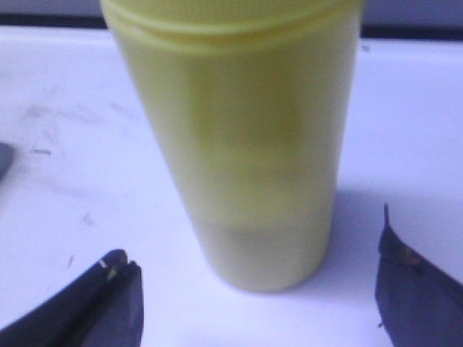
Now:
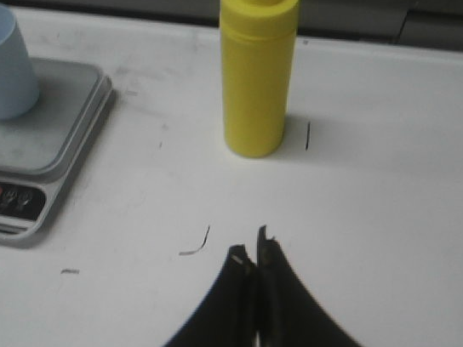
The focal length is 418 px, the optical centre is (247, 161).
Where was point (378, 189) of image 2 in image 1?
out of view
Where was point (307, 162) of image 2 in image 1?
hidden
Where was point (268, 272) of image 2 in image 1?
on the gripper
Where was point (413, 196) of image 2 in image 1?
out of view
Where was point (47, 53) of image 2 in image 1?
out of view
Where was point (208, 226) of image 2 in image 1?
out of view
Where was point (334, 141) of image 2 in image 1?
[446, 245]
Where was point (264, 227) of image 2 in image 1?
out of view
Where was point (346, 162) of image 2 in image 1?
out of view
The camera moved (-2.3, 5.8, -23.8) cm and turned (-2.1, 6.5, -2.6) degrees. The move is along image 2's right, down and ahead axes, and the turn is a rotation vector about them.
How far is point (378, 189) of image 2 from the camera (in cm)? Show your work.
Match in image 1: out of view, so can't triangulate
Depth by eye: about 41.1 cm
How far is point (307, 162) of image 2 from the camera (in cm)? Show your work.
Match in image 1: hidden, so can't triangulate
Depth by eye: about 43.0 cm
